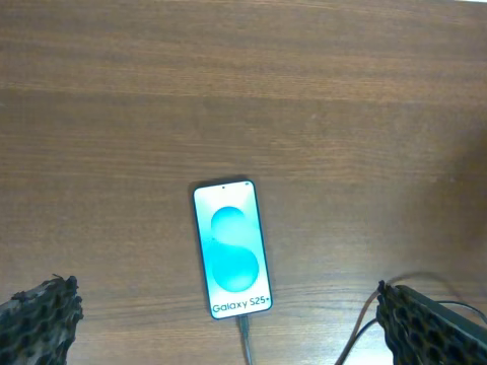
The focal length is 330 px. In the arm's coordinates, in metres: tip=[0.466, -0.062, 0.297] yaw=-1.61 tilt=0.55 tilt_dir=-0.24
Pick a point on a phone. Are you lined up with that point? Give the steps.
Phone: at (227, 214)
Spot straight below the gripper: (203, 231)
Error right in the image ≈ 0.028 m
Error up in the image ≈ 0.020 m
Image right, in the arm's axes = (cos(yaw), sin(yaw)) = (cos(-1.61), sin(-1.61)) = (-0.039, -0.999)
Image up, in the arm's axes = (-sin(yaw), cos(yaw)) = (0.999, -0.039)
Move = error right × image right + error up × image up = 0.028 × (-0.039, -0.999) + 0.020 × (0.999, -0.039) = (0.019, -0.029) m
Target = tip + move = (0.466, -0.062) + (0.019, -0.029) = (0.485, -0.091) m
Distance to move = √(0.019² + (-0.029)²) = 0.035 m
Lined up (within 0.02 m)? 0.035 ≥ 0.02, so no
